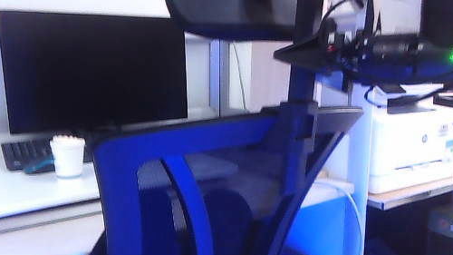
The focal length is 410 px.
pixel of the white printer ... (417, 145)
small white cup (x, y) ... (68, 155)
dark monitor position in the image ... (91, 69)
